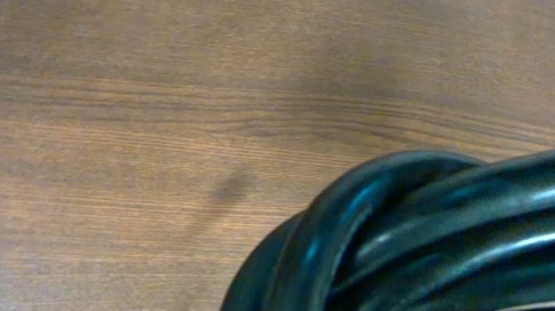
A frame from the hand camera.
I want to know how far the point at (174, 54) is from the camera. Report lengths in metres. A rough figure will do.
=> 0.34 metres.
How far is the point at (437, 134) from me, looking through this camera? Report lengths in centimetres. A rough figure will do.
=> About 39 centimetres.
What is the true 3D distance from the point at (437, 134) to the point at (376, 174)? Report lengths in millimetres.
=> I'd say 328 millimetres.
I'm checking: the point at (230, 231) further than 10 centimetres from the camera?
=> yes
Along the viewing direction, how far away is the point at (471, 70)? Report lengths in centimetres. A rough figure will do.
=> Roughly 40 centimetres from the viewpoint.
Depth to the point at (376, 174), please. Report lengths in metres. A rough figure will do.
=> Depth: 0.08 metres.
